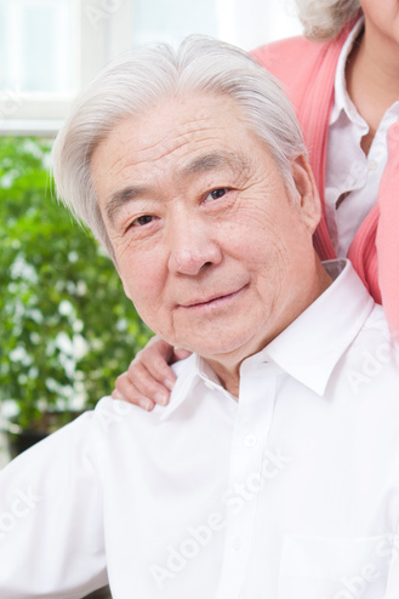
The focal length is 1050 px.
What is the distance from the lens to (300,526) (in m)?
1.09

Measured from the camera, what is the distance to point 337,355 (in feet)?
3.75

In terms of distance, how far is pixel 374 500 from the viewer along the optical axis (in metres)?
1.06

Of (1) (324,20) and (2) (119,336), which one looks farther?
(2) (119,336)

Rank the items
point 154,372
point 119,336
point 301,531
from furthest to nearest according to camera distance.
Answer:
point 119,336, point 154,372, point 301,531

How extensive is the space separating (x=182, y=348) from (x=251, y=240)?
161 millimetres

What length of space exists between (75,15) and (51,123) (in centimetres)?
37

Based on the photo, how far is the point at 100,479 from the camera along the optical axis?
1.26 metres

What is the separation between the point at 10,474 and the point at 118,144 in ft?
1.38

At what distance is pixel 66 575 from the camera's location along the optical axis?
128cm

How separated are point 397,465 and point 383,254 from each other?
0.23m

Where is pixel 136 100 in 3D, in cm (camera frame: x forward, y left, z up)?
(115, 7, 21)

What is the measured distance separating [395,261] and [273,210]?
0.15 metres

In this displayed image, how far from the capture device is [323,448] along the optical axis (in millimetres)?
1116

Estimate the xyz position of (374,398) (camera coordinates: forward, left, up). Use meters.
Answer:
(1.12, -0.19, -0.11)

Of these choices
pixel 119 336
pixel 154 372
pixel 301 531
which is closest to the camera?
pixel 301 531

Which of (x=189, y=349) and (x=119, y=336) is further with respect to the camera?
(x=119, y=336)

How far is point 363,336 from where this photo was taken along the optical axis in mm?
1177

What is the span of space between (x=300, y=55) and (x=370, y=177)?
0.82 ft

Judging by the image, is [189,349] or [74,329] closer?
[189,349]

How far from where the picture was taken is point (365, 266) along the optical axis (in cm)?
129

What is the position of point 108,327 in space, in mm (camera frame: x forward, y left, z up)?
(2884, 247, -79)

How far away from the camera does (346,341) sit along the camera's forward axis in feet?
3.81
